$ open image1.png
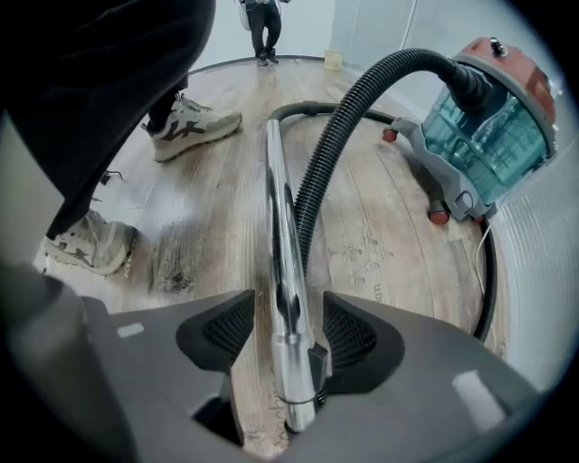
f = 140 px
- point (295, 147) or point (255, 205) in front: Point (255, 205).
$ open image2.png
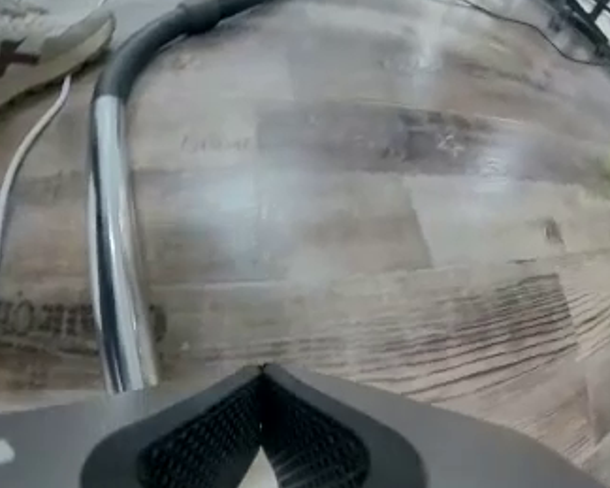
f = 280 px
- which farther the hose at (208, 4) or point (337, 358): The hose at (208, 4).
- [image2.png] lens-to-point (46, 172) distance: 0.196 meters.
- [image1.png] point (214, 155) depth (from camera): 0.281 meters.
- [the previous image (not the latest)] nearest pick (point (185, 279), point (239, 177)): Point (185, 279).
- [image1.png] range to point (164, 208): 0.219 meters.
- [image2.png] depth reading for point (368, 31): 0.390 meters.
